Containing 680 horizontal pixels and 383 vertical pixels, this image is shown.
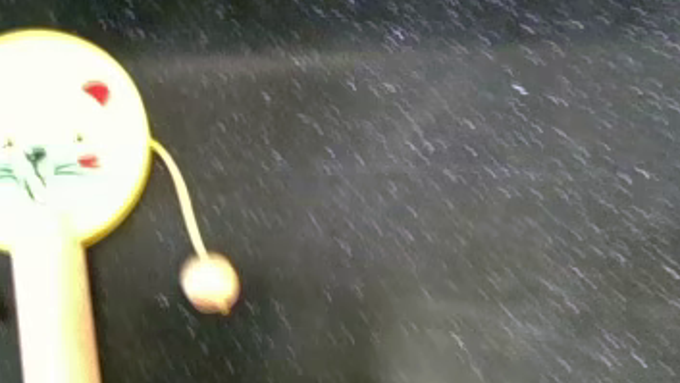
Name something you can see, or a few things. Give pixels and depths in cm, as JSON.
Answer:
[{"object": "yellow rattle drum", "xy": [49, 264], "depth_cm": 11.8}]

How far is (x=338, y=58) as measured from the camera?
0.163 m

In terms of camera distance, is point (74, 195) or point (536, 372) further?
point (536, 372)

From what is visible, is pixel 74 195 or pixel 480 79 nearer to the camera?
pixel 74 195

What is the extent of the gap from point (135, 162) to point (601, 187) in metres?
0.115

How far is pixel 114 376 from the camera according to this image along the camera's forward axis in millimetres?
132

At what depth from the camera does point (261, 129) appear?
0.507 feet

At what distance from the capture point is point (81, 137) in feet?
0.411

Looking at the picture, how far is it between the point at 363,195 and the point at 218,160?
3.6cm

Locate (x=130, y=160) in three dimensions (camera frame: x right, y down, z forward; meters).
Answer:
(-0.043, -0.007, 0.126)

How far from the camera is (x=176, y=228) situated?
0.472 ft

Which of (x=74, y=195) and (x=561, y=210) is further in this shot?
(x=561, y=210)

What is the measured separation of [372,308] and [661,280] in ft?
0.239

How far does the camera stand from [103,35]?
15.0cm

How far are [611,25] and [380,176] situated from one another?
0.075m

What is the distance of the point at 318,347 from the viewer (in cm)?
14.5

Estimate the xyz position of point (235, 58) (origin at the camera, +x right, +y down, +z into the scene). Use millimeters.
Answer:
(-26, -33, 157)

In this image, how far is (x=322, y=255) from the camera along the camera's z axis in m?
0.151
